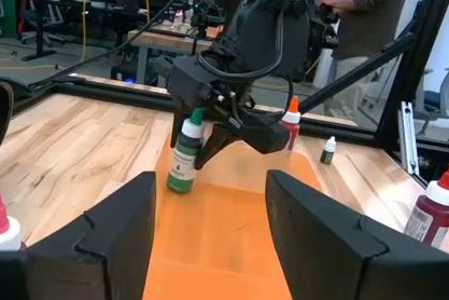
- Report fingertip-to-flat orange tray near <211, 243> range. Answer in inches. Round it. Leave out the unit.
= 11
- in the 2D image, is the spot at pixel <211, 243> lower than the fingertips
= yes
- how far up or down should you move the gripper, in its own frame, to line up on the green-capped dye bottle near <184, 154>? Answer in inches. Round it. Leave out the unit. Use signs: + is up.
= -5
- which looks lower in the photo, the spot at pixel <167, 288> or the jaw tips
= the spot at pixel <167, 288>
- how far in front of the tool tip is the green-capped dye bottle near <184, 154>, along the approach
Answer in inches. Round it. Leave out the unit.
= 12
